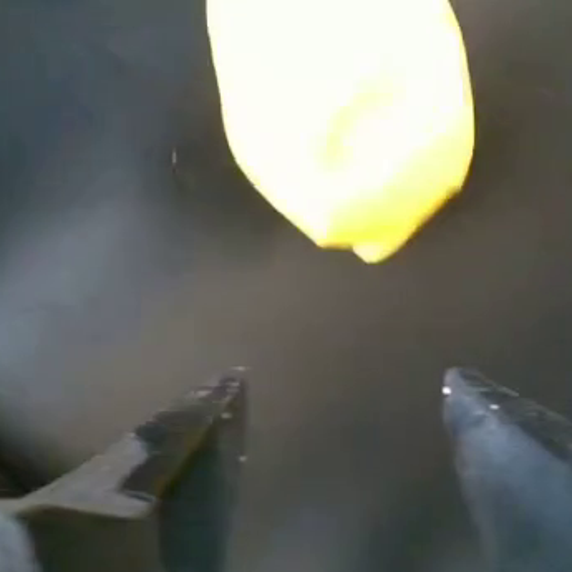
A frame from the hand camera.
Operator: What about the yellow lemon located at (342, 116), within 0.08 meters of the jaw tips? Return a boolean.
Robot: True
